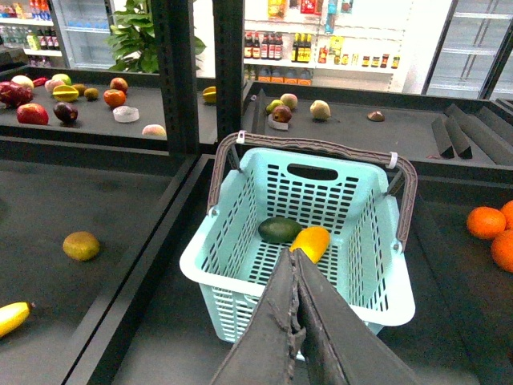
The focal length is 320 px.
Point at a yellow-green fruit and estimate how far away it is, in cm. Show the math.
Location: (82, 246)
Edges: (81, 231), (81, 261)
Span in the image = 261 - 231 = 30 px
Actual span ≈ 6.4 cm
Distance = focal length · actual span / span in the image = 320 · 6.4 / 30 = 68.3 cm
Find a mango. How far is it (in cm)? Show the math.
Location: (310, 241)
Edges: (298, 234), (325, 250)
Span in the image = √((325 - 298)² + (250 - 234)²) = 31 px
Actual span ≈ 6.6 cm
Distance = focal length · actual span / span in the image = 320 · 6.6 / 31 = 68.1 cm
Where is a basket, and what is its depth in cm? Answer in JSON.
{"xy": [377, 297], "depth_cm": 45.9}
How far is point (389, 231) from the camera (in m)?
0.488
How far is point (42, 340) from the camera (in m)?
0.521
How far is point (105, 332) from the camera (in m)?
0.472
